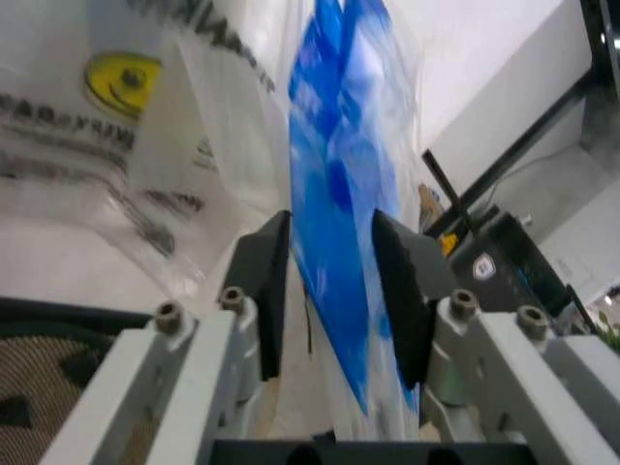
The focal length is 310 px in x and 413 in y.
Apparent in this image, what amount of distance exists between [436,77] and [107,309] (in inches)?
24.62

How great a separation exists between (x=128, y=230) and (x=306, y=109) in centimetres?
33.3

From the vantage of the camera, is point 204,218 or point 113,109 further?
point 204,218

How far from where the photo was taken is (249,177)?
15.08 inches

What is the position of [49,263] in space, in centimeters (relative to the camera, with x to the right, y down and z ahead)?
(-34.8, 2.8, 41.4)

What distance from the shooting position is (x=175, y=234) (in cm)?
40.3

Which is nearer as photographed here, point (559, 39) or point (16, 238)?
point (16, 238)

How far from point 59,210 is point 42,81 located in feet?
0.465

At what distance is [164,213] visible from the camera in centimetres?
39.1

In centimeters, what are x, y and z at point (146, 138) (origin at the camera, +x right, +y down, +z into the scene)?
(-18.4, -8.2, 35.3)

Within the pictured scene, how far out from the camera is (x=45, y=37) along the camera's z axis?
0.255 m

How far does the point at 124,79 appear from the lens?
30.8 cm

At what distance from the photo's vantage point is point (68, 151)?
0.330 metres

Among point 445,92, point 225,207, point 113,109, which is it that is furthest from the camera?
point 445,92

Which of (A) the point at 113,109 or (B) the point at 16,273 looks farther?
(B) the point at 16,273

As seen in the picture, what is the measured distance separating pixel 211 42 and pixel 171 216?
0.167 meters

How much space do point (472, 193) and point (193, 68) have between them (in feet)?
4.373

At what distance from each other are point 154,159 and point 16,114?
0.119 m

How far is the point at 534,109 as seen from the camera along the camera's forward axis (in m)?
1.257

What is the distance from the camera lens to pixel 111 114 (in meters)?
0.324

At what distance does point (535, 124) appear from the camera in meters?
1.296

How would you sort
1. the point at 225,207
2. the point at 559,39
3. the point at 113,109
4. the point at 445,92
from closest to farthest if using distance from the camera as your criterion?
the point at 113,109
the point at 225,207
the point at 445,92
the point at 559,39

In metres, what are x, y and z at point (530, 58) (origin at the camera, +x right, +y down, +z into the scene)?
(0.772, -0.463, 1.090)
